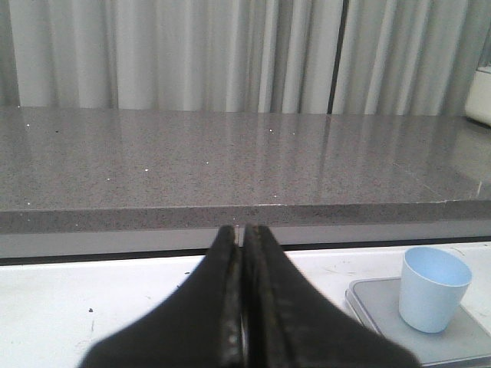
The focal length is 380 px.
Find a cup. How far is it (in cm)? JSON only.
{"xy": [433, 288], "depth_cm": 42.9}
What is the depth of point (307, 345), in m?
0.061
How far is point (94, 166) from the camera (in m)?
0.733
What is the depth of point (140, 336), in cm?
6.2
